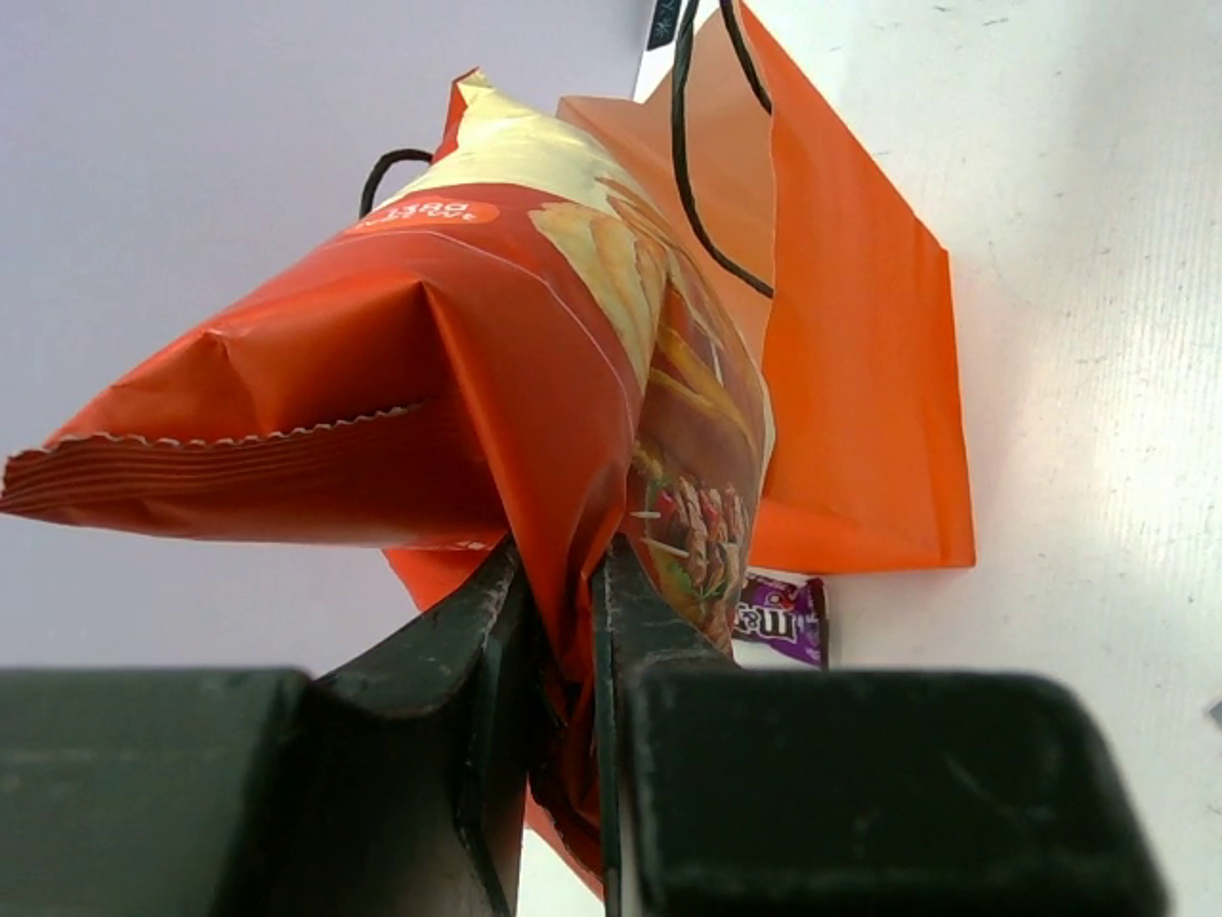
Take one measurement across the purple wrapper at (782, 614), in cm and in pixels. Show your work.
Physical size ≈ 4.6 cm
Edges: (779, 652), (785, 584)
Size in the image = √((785 − 779)² + (652 − 584)²) = 68 px
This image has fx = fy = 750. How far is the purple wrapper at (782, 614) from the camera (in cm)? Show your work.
Distance from the camera = focal length × physical size ÷ size in the image = 750 × 4.6 ÷ 68 = 50.7 cm
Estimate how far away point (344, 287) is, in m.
0.109
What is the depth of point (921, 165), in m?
0.514
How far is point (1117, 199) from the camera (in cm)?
43.0
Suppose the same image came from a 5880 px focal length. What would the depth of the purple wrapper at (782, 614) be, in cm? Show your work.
Distance from the camera = focal length × physical size ÷ size in the image = 5880 × 4.6 ÷ 68 = 397.8 cm
